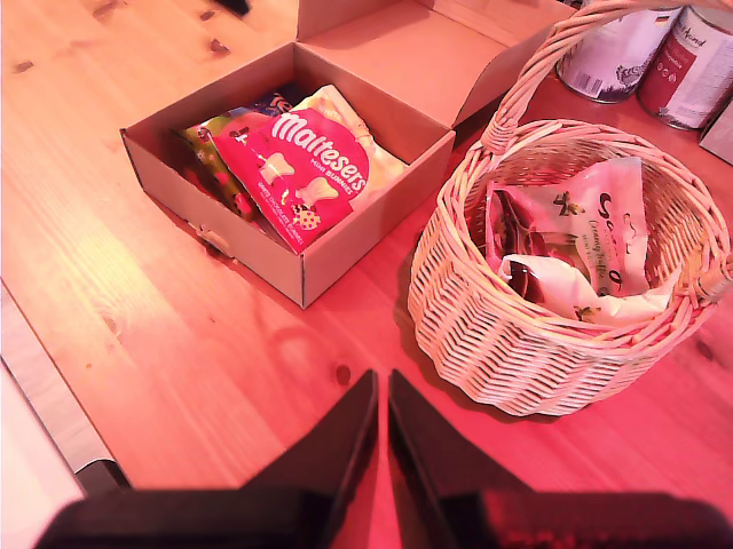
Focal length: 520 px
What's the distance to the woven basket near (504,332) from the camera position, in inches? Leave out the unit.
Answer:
12
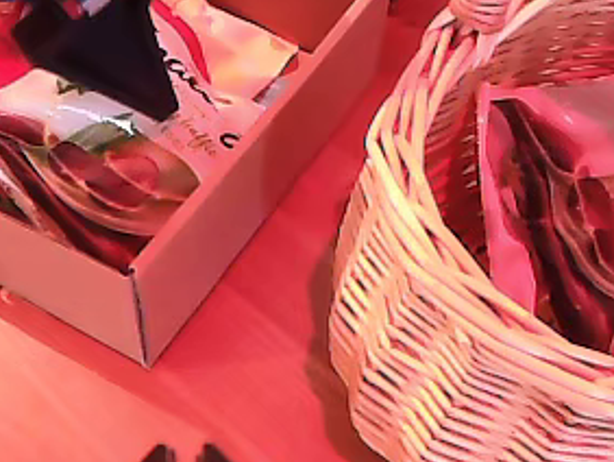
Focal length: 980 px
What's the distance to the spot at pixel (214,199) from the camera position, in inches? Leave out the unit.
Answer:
15
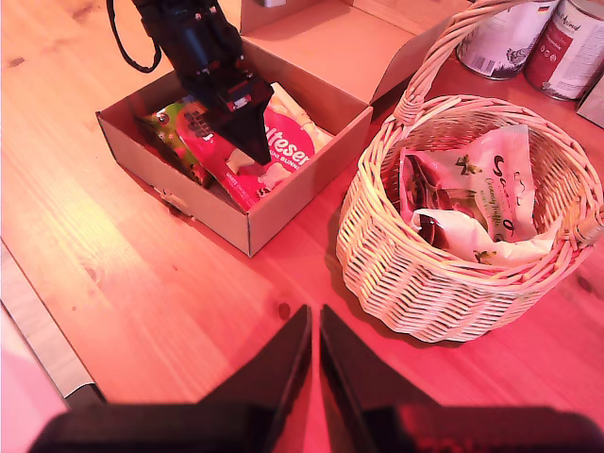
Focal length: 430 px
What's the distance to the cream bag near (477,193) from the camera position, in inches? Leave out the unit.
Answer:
16
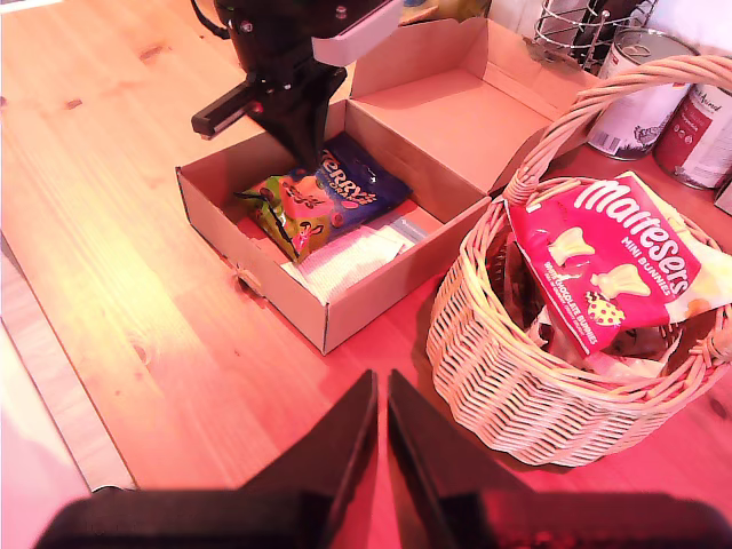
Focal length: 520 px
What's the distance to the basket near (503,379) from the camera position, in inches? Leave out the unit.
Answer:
12
